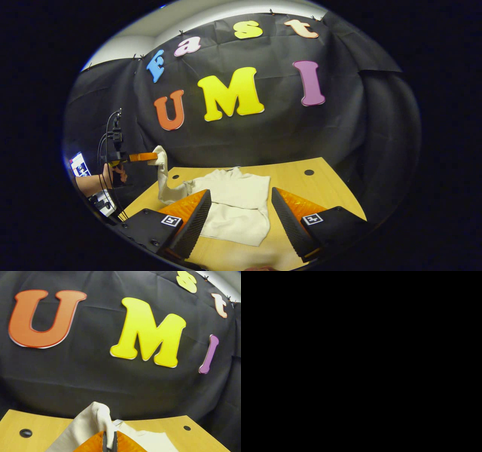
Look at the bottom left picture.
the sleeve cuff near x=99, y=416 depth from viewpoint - 5.3 in.
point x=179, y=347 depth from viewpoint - 21.9 in.
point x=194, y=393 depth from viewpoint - 26.3 in.
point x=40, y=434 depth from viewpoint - 12.1 in.
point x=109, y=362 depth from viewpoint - 18.7 in.
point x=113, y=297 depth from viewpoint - 17.1 in.
